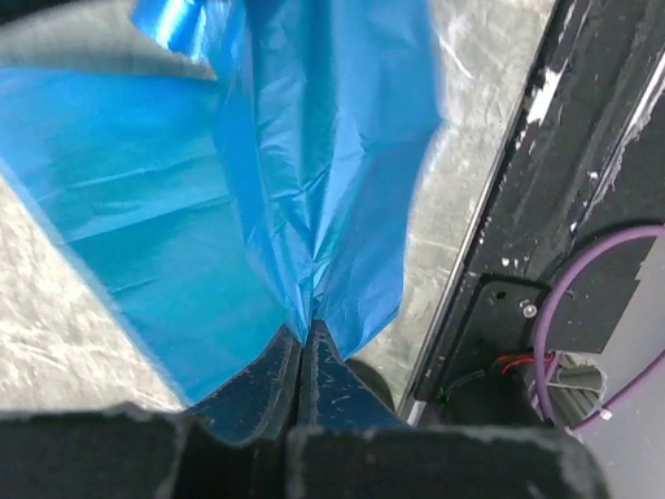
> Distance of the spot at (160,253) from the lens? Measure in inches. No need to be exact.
12 inches
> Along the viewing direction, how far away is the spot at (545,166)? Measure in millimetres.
316 millimetres
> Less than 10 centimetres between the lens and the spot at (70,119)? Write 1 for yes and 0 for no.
0
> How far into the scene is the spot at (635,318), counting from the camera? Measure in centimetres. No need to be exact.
37 centimetres
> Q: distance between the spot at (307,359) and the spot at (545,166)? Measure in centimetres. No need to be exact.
26 centimetres
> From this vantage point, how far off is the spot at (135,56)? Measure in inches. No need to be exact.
11 inches
